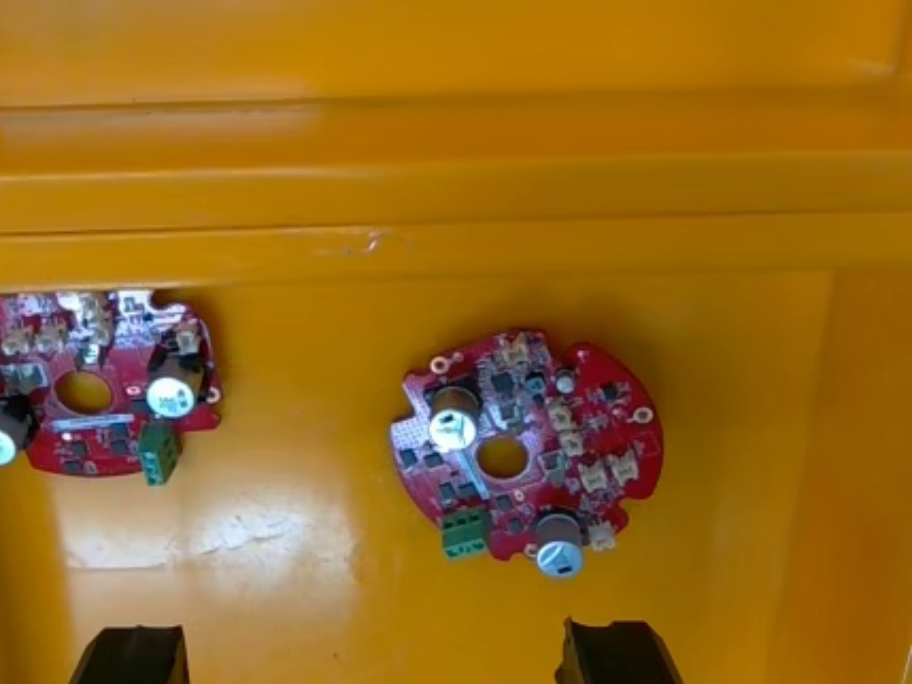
Operator: Do you know how wide the green block at pixel (460, 536) is in inches? Reply in plain English.
Robot: To grasp the green block at pixel (460, 536), the gripper must open about 0.6 inches.
